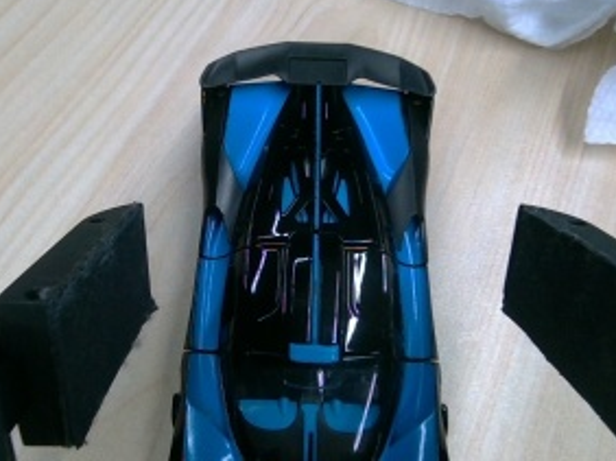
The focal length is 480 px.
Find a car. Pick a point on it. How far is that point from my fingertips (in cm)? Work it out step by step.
Where the fingertips would meet: pixel (326, 230), depth ≈ 11.4 cm
Car: pixel (311, 370), depth ≈ 11.4 cm
Forward = object depth - fingertip depth = 11.4 - 11.4 = 0.0 cm
Right of the fingertips ≈ -0.4 cm
Down from the fingertips ≈ 3.4 cm
Straight-line distance = √(forward² + right² + down²) = √(0.0² + (-0.4)² + 3.4²) = 3.4 cm
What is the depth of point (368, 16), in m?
0.188
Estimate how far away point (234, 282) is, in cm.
12.3
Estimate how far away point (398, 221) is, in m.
0.128
